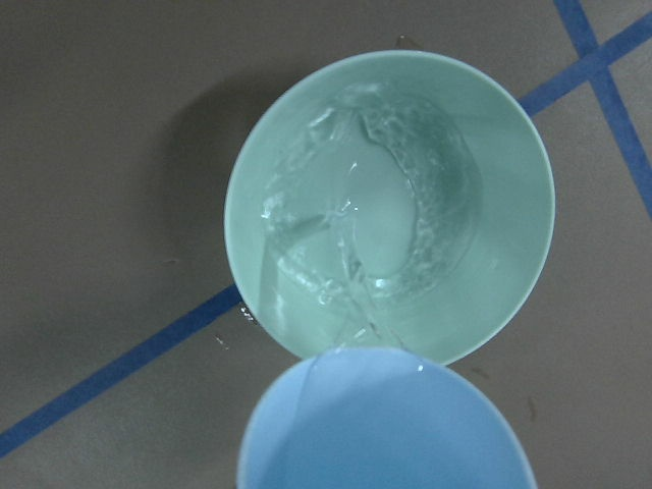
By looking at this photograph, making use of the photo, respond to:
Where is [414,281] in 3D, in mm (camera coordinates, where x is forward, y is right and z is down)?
(214, 40, 18)

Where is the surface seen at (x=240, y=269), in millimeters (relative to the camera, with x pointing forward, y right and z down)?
(168, -30, 10)

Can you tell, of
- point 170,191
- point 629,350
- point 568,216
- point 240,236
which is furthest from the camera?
point 629,350

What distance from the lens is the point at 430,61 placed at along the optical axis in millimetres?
154

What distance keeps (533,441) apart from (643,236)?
0.12m

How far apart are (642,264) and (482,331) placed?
108mm

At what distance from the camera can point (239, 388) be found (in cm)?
22.5

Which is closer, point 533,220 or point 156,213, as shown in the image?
point 533,220

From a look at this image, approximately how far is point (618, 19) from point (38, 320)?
11.25 inches

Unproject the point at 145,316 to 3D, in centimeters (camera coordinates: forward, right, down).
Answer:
(21.3, -8.2, 3.3)

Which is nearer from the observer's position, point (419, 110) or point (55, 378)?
point (419, 110)

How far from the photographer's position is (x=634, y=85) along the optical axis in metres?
0.21

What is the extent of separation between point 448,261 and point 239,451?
0.456 ft

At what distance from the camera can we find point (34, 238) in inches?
7.88

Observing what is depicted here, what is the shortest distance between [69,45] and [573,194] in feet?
0.74

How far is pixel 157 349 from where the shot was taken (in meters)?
0.22

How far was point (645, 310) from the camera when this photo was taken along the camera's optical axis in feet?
0.78

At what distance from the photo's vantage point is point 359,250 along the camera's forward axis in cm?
21.0

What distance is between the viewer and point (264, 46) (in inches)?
7.48

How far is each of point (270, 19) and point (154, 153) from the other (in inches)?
2.84

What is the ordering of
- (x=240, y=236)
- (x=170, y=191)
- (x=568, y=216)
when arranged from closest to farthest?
(x=240, y=236)
(x=170, y=191)
(x=568, y=216)

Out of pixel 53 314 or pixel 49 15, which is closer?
pixel 49 15

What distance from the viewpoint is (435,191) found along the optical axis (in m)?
0.21
